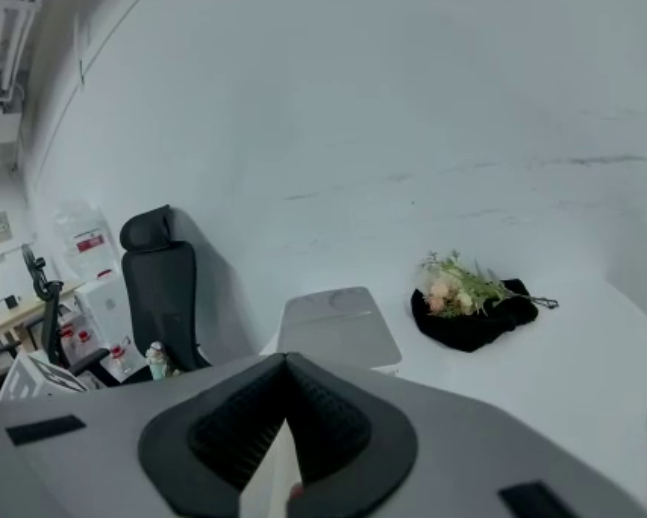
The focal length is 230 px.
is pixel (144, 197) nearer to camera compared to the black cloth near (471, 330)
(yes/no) no
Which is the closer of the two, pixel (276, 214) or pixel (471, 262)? pixel (471, 262)
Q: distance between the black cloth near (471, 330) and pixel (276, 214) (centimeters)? 56.3
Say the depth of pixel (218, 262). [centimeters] 80.4
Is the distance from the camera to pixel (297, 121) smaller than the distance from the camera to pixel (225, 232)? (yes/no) yes
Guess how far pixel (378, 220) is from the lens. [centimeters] 57.7
